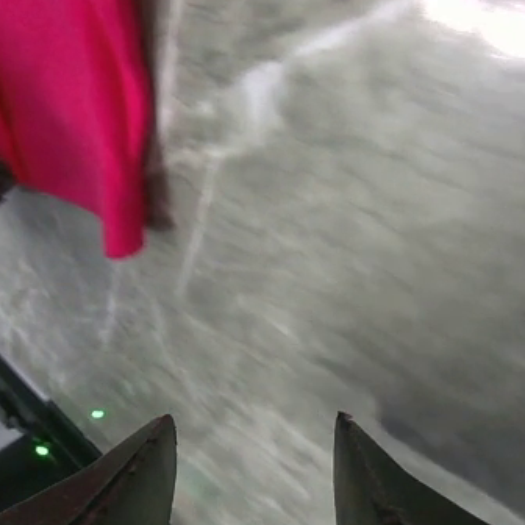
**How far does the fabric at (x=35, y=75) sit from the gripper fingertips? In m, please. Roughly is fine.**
0.12m

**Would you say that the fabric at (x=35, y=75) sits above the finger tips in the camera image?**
yes

